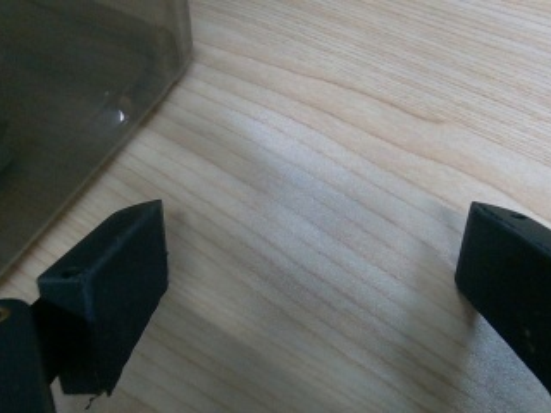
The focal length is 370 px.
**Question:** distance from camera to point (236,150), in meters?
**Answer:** From where the picture was taken, point (236,150) is about 0.122m away.

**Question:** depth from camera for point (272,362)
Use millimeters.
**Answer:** Point (272,362) is at a depth of 92mm.

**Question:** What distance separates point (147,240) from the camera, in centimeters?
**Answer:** Seen from the camera, point (147,240) lies at a depth of 8.2cm.

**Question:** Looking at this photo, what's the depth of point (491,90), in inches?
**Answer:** Looking through the camera, point (491,90) is about 5.3in away.

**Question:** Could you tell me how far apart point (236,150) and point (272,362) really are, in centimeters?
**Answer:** Point (236,150) and point (272,362) sit about 6.5cm from each other.

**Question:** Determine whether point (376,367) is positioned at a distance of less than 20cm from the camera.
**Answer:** yes

